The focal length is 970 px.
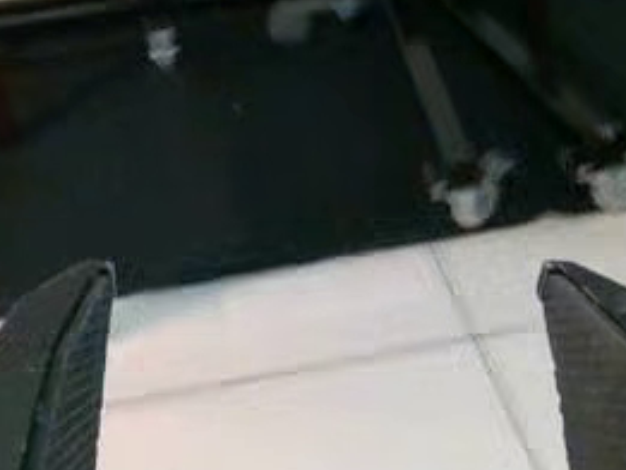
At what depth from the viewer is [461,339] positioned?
3.557 ft

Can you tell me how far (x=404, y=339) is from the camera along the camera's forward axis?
109.5 cm

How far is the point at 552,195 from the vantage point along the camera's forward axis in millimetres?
1222

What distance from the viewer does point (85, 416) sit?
0.302ft

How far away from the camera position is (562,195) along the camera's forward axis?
1.22 m

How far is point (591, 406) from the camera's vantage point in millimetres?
102

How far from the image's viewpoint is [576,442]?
10.7 cm
